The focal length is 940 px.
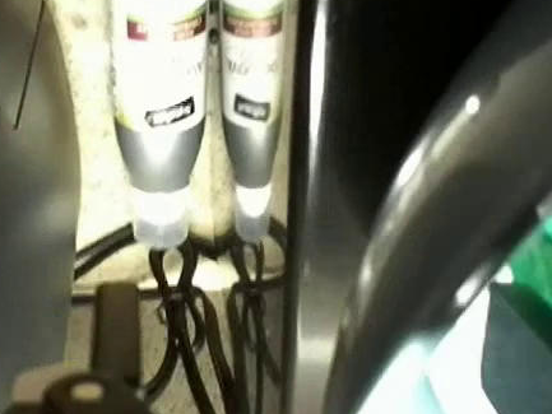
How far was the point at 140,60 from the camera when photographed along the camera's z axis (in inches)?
19.00

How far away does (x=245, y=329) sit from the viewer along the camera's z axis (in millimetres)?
519

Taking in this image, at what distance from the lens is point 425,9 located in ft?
0.754

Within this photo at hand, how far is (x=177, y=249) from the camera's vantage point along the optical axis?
0.584 meters

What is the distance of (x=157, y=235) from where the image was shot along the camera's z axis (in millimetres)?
567

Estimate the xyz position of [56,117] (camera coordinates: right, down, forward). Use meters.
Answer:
(-0.110, -0.045, 0.459)

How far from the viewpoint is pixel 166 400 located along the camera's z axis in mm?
539

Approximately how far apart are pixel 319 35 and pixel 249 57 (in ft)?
0.858

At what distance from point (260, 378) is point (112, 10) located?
0.664 feet

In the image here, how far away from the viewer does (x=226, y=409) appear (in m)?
0.488

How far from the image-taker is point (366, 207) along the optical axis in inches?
10.35

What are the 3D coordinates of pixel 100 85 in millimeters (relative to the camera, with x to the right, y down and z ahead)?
(-104, -71, 545)

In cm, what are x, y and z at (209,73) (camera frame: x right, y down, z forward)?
(-3.7, -7.3, 51.5)

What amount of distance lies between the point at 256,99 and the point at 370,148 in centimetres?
25.5

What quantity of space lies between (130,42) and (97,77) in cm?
7.0

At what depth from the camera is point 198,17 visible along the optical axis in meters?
0.480

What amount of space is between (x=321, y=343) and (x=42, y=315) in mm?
136

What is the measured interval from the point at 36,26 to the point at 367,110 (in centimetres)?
26.0
